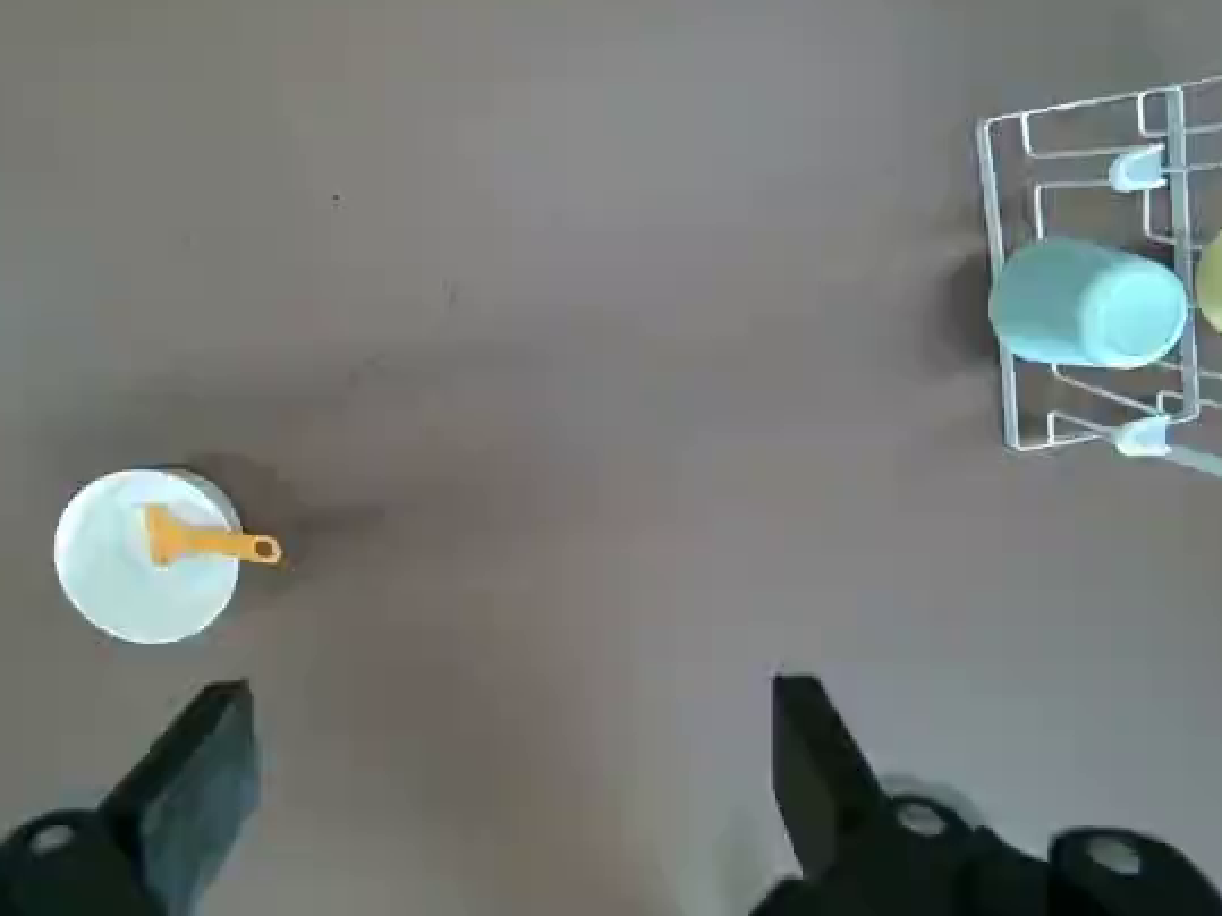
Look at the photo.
Determine the physical width of the blue cup. A rough figure will do.
=> 3 in.
The blue cup length? A rough figure will do.
=> 4 in.
What distance is the blue cup from the camera at? A rough figure will do.
=> 18 in.
